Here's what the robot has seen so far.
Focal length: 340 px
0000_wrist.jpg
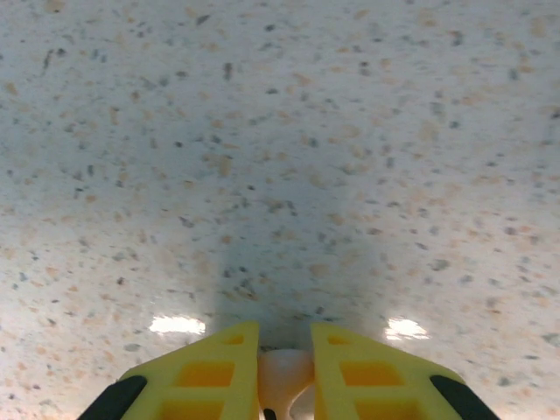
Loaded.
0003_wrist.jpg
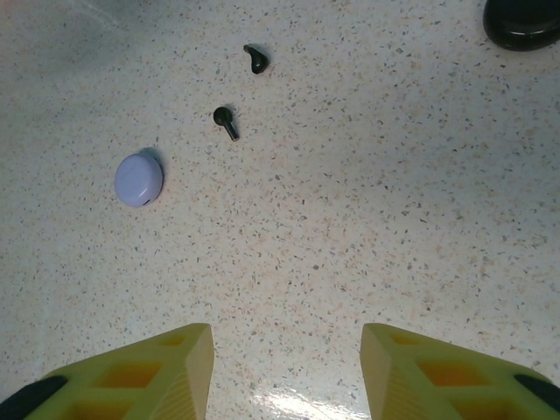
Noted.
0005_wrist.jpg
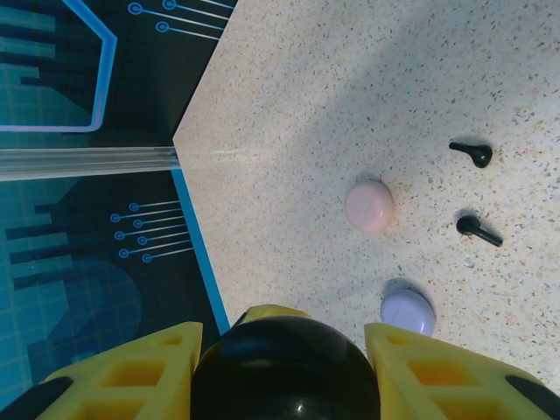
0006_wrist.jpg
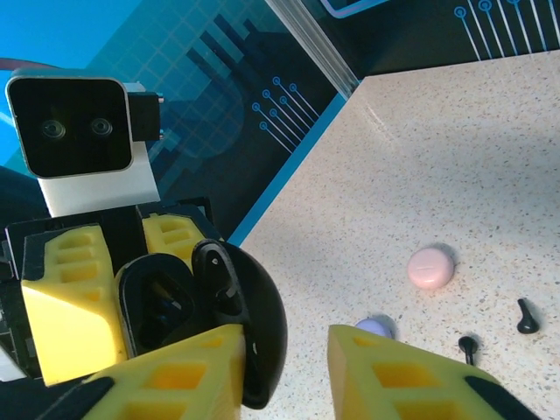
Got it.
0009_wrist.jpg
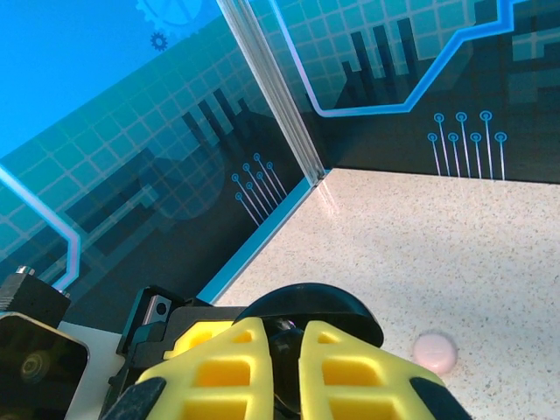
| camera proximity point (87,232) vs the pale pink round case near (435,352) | The pale pink round case near (435,352) |
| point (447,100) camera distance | 55.6 centimetres |
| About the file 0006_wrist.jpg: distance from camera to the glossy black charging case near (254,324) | 8.7 centimetres |
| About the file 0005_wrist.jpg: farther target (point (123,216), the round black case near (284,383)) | Point (123,216) |
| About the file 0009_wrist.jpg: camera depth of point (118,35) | 55.9 centimetres |
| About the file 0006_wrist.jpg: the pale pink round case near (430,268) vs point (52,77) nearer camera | Point (52,77) |
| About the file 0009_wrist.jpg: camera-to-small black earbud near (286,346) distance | 9.2 centimetres |
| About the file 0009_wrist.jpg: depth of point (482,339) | 41.3 centimetres |
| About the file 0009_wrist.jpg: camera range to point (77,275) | 57.3 centimetres |
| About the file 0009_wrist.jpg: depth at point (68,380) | 11.9 centimetres |
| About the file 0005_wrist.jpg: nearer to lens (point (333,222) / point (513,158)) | Point (513,158) |
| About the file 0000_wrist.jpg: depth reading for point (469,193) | 9.0 centimetres |
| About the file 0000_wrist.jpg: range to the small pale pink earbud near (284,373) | 8.2 centimetres |
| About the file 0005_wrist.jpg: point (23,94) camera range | 49.8 centimetres |
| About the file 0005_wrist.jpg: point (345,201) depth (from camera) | 33.6 centimetres |
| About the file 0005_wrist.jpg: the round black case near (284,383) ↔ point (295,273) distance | 37.0 centimetres |
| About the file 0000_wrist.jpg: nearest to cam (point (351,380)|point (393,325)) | Point (351,380) |
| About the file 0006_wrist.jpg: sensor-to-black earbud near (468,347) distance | 31.1 centimetres |
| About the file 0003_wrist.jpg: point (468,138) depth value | 21.1 centimetres |
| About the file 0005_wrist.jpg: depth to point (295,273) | 44.3 centimetres |
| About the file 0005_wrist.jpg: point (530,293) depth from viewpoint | 23.3 centimetres |
